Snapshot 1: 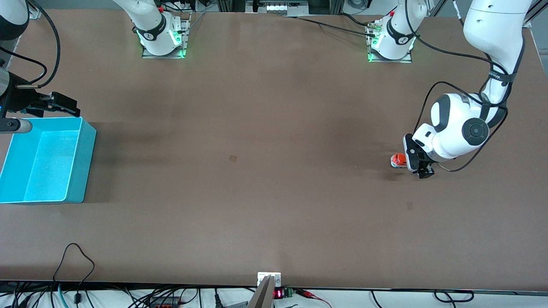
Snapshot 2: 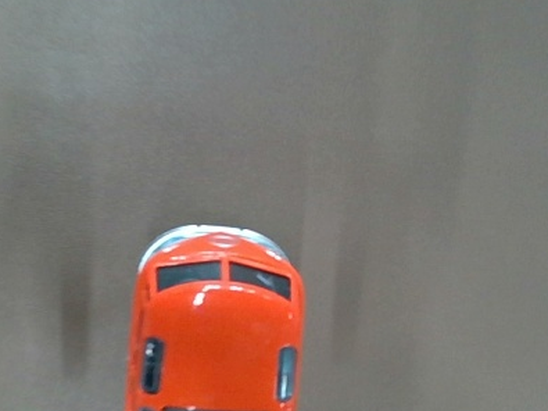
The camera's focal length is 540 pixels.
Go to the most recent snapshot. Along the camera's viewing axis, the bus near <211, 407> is 13.3 cm out.
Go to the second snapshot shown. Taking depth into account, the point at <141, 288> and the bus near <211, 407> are 3.6 cm apart.
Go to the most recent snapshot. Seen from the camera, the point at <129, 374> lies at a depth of 14.0 cm.
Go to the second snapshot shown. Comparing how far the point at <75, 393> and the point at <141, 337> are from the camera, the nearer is the point at <141, 337>.
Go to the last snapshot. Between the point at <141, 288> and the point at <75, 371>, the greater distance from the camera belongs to the point at <75, 371>.
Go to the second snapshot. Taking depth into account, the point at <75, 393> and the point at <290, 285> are 8.1 cm apart.
